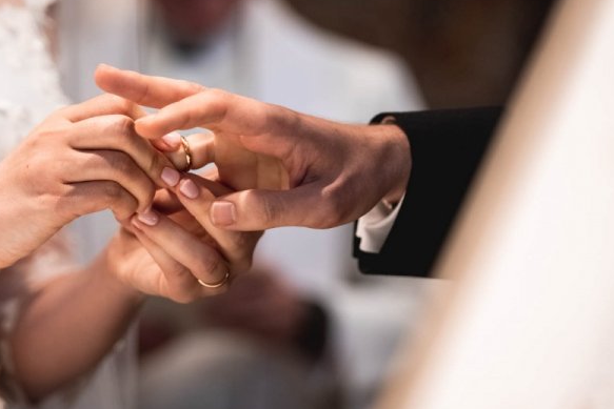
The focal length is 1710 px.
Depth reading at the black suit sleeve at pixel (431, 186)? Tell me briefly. About 39 inches from the camera.
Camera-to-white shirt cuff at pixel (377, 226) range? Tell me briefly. 40 inches from the camera.
